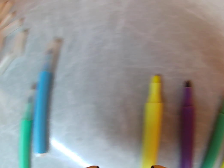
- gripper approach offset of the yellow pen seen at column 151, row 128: 4.5 cm
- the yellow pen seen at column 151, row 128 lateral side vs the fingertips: Right
